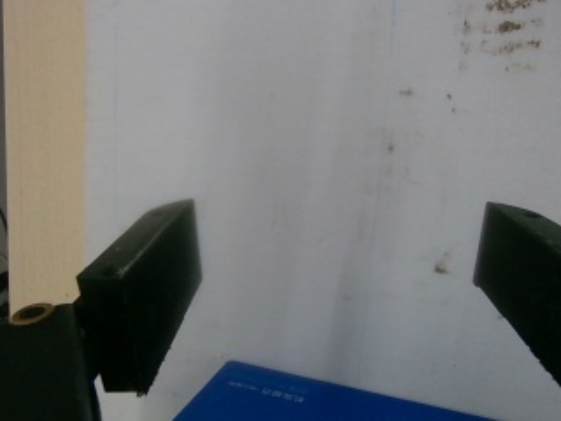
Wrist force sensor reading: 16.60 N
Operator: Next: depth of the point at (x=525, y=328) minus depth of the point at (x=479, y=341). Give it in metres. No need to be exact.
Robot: -0.13 m.
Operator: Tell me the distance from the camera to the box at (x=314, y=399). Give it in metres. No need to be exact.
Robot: 0.23 m.
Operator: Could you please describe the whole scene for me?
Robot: Two black gripper fingers reach in from the left and right over a white surface with some dark smudges and specks. Part of a blue object with small pale lettering is visible at the bottom edge. A pale, wood-like strip runs down the left side.
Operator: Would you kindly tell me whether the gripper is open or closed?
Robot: It is open
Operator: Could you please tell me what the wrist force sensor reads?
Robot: The wrist force sensor reads 16.60 N.
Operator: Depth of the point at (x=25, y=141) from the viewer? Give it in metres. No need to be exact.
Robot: 0.30 m.
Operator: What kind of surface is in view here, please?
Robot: A white, smudged flat surface
